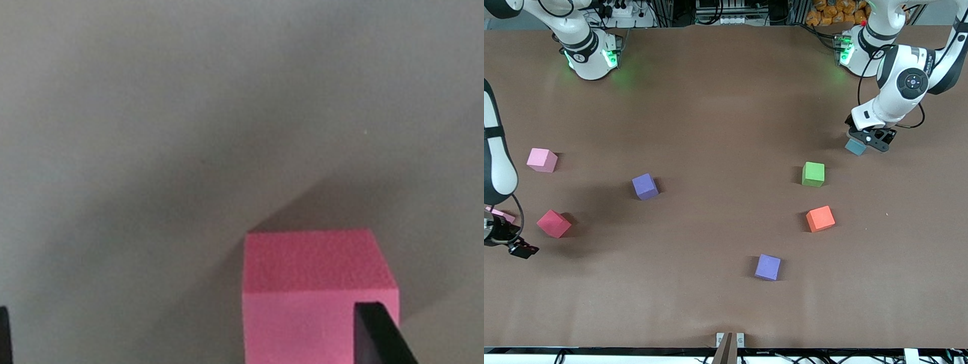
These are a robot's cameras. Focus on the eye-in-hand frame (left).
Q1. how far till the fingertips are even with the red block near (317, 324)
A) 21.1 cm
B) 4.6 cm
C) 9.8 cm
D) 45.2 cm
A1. B

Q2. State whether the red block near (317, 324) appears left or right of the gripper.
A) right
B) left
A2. A

